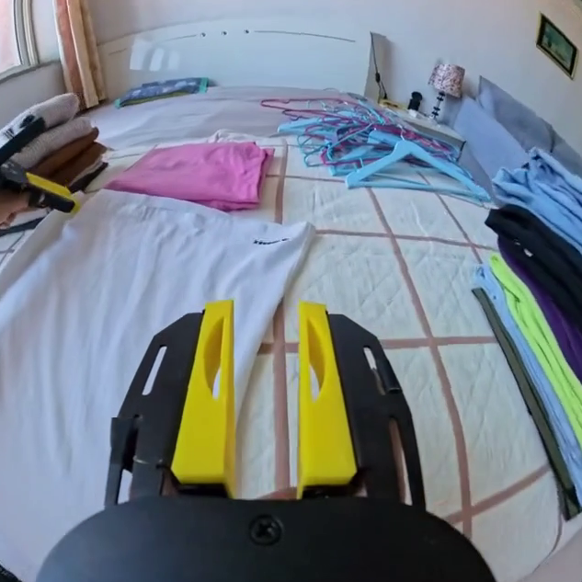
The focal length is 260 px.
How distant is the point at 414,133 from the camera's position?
70.7 centimetres

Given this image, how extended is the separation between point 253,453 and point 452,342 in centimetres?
29.2

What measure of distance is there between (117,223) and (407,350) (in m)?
0.510

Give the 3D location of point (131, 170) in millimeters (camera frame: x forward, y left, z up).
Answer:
(470, 333, 276)

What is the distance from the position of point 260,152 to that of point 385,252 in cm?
36.7

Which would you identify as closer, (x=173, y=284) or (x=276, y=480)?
(x=276, y=480)

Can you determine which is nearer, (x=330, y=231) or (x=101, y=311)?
(x=101, y=311)

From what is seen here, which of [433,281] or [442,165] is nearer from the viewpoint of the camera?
[433,281]

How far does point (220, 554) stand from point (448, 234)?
0.588 meters

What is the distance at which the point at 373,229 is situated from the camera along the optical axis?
45.2 centimetres

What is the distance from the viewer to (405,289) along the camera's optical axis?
1.190 feet

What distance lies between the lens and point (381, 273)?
1.237 ft

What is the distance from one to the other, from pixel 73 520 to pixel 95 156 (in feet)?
2.497

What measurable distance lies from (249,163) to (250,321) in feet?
1.194

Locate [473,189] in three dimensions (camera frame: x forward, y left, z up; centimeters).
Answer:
(65.8, -55.4, 32.8)

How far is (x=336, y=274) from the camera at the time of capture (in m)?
0.364

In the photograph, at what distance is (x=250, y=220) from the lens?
0.428 m

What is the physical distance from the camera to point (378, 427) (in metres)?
0.066

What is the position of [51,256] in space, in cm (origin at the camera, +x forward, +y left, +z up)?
(35.1, 43.8, 8.6)

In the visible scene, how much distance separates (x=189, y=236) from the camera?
391 millimetres

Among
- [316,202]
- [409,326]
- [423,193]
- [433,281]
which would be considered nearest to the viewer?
[409,326]

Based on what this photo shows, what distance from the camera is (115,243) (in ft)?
1.227

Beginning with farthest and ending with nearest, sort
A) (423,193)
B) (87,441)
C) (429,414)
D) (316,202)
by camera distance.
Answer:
(423,193) > (316,202) > (429,414) > (87,441)
